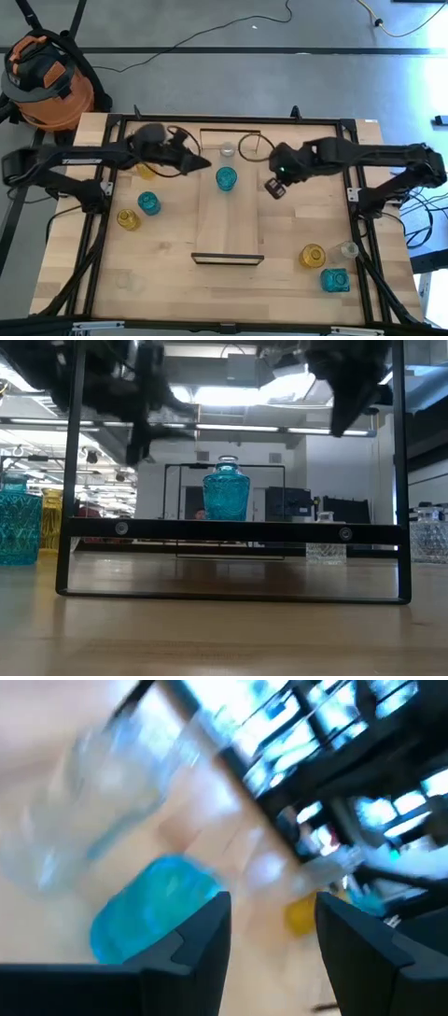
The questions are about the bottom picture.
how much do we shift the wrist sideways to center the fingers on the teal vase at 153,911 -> From here, 65 millimeters to the left.
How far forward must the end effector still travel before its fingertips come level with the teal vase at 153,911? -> Something like 61 millimeters.
